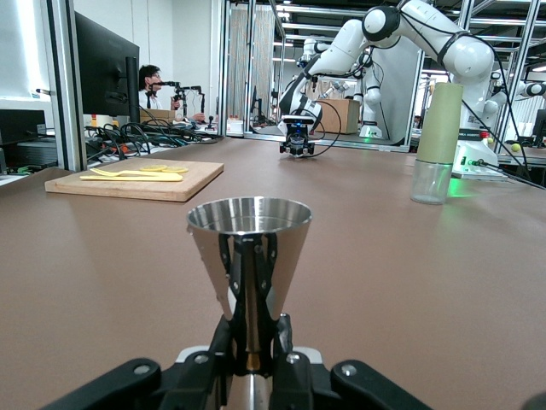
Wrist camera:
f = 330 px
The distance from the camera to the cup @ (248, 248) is 0.113 m.
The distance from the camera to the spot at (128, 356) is 0.207 m.
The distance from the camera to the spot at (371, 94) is 2.805 m.
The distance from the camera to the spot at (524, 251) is 0.440 m.
